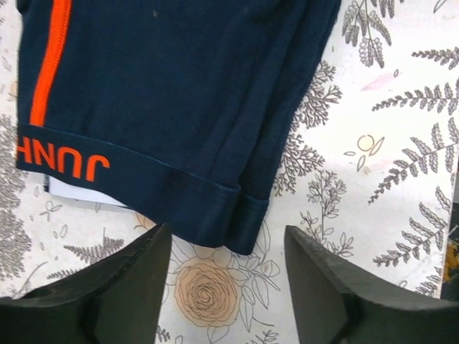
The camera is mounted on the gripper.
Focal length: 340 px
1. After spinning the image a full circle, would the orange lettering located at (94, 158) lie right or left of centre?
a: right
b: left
b
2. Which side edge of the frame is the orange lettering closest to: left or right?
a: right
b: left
b
